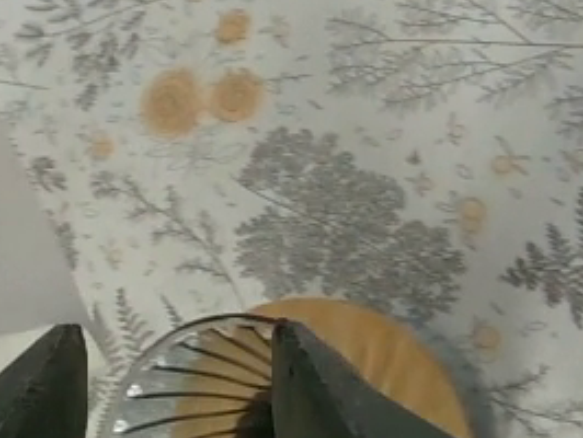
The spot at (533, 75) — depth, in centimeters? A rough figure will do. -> 41 centimeters.
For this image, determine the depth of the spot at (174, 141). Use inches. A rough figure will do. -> It's roughly 19 inches from the lens.
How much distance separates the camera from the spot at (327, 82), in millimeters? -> 450 millimeters from the camera.
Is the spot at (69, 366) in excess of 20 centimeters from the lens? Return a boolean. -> false
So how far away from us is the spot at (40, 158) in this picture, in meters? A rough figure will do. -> 0.52 meters or so.
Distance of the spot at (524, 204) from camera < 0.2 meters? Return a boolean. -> false
